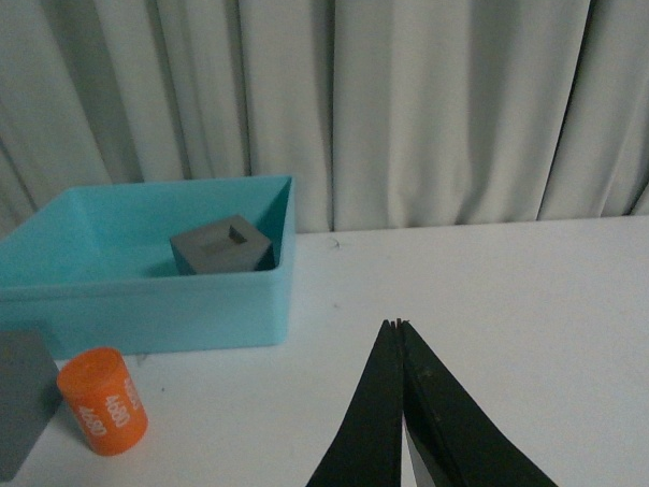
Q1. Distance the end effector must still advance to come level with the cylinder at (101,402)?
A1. ~0.143 m

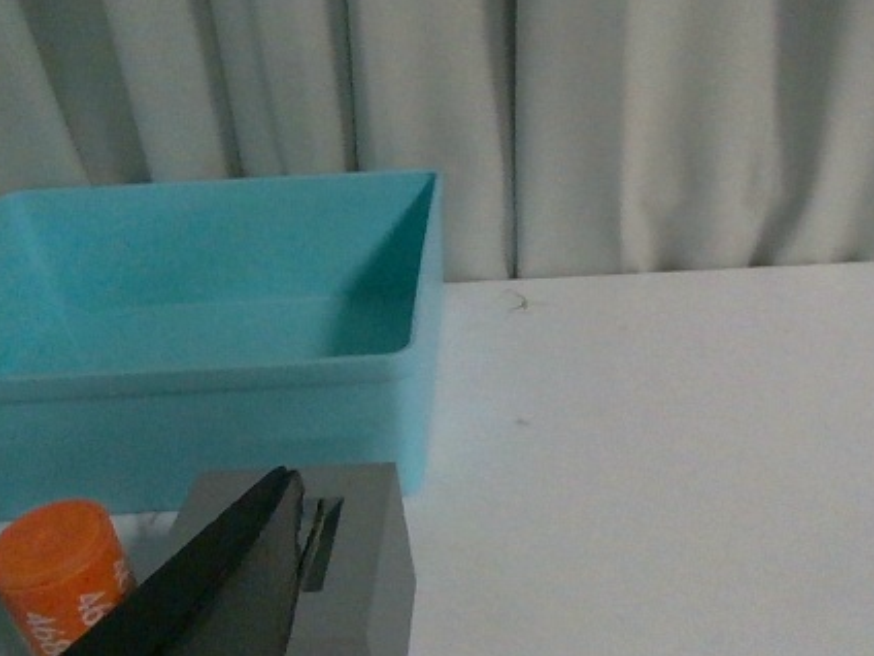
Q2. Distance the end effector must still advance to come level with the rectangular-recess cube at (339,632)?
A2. ~0.116 m

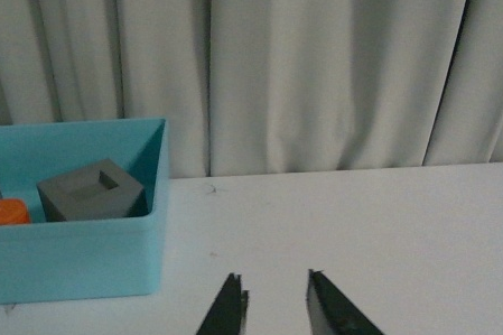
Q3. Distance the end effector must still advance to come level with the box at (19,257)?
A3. ~0.250 m

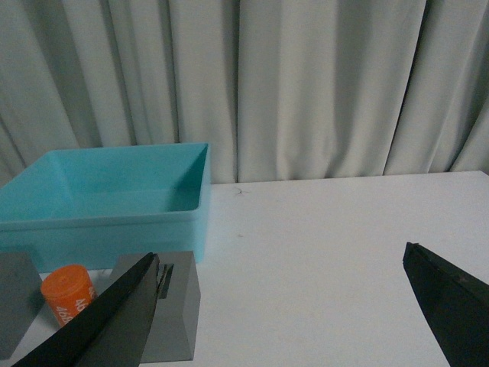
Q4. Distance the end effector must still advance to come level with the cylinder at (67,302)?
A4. ~0.142 m

